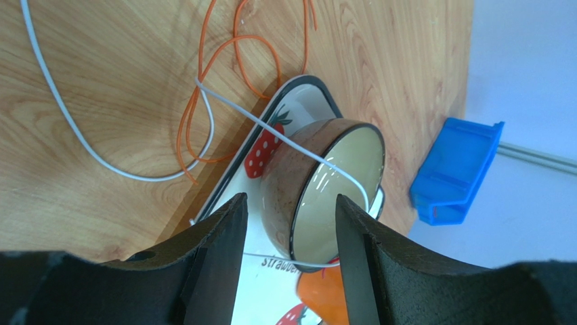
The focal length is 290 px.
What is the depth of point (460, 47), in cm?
56.9
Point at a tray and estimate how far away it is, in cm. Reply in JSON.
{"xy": [267, 299], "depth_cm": 33.5}
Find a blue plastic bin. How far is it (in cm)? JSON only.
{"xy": [454, 169], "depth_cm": 62.5}
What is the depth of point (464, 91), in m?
0.731
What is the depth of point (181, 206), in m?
0.203
